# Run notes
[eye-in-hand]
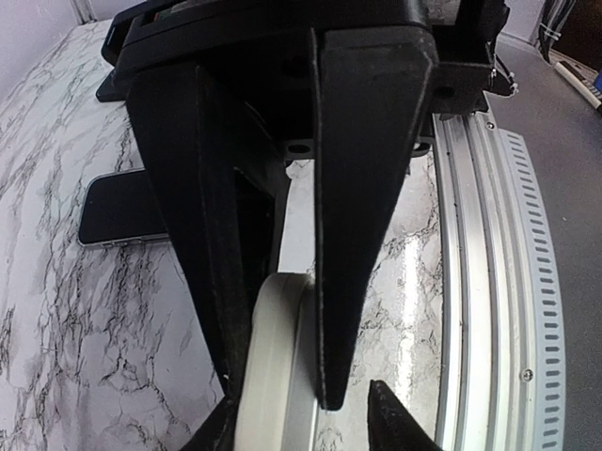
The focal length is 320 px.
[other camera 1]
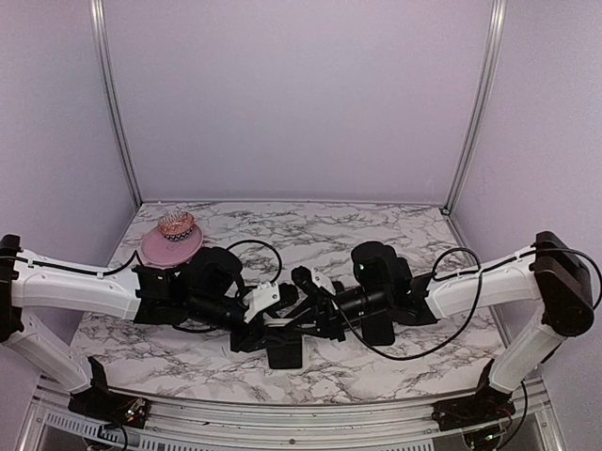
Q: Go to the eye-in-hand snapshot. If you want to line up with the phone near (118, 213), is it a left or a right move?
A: Left
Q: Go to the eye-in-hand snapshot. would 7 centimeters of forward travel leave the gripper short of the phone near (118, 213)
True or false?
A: True
